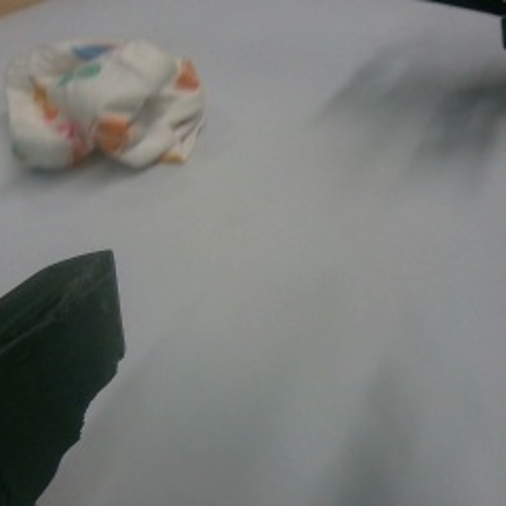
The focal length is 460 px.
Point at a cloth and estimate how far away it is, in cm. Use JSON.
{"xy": [104, 102], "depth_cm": 24.5}
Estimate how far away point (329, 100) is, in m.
0.36
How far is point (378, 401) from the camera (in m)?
0.18
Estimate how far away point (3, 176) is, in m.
0.27
